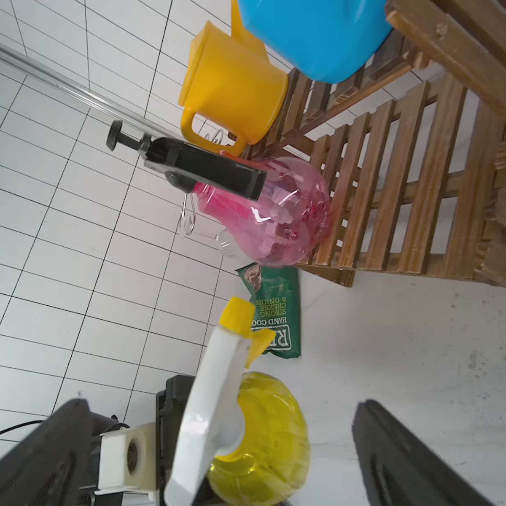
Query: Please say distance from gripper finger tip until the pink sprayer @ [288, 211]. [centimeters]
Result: 29.2
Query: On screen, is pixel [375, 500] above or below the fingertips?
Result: below
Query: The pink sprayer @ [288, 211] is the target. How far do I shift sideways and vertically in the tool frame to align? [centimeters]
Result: right: 8.1, down: 2.8
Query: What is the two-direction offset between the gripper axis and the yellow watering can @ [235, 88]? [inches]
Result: right: 0.5, up: 4.0
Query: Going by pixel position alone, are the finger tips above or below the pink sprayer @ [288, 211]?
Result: below
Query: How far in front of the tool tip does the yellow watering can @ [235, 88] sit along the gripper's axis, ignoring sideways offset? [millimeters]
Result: 332
